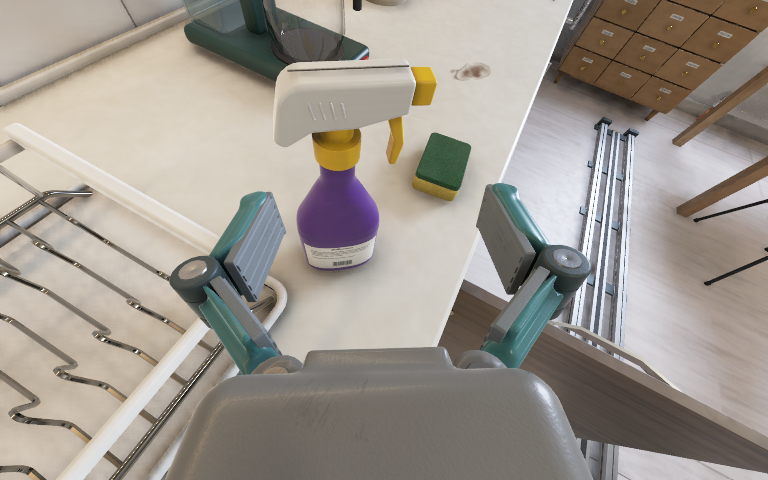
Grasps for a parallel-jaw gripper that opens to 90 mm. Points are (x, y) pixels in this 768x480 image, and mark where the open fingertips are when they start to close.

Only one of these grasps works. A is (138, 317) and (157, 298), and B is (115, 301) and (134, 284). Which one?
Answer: B

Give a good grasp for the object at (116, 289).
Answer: [[96, 293], [120, 272]]

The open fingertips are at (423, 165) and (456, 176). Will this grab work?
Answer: No

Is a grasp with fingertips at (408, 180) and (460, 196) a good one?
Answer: Yes

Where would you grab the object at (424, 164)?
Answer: [[413, 161], [467, 179]]

